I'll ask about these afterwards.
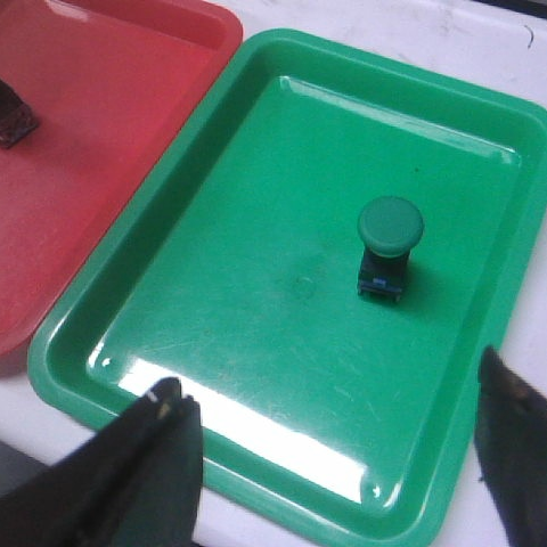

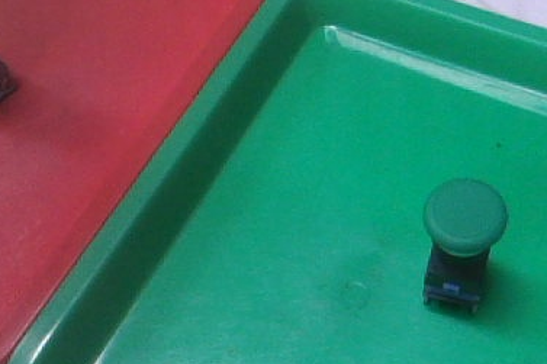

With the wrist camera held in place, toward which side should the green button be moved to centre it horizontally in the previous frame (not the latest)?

Left.

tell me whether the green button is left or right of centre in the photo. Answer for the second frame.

Right.

